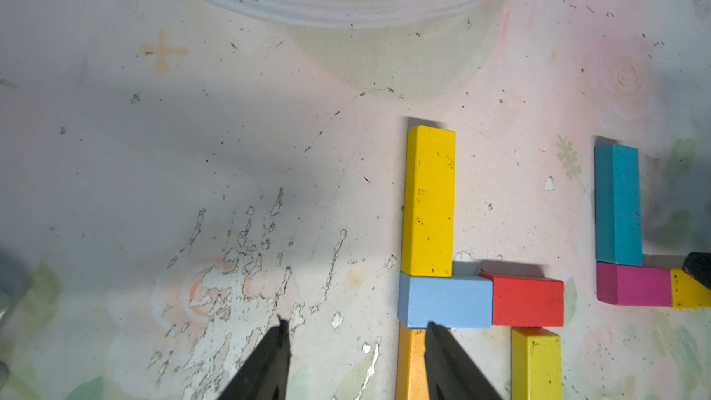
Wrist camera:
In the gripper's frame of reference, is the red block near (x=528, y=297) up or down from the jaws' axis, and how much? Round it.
Move the gripper 3 in down.
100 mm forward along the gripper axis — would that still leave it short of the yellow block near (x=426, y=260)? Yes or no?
No
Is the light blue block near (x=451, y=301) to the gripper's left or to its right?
Right, as far as I can tell.
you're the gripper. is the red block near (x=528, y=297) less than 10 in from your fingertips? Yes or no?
Yes
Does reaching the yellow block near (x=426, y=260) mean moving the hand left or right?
Right, judging by the image.
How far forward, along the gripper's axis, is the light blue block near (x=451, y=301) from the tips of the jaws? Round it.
Around 2 in to go.
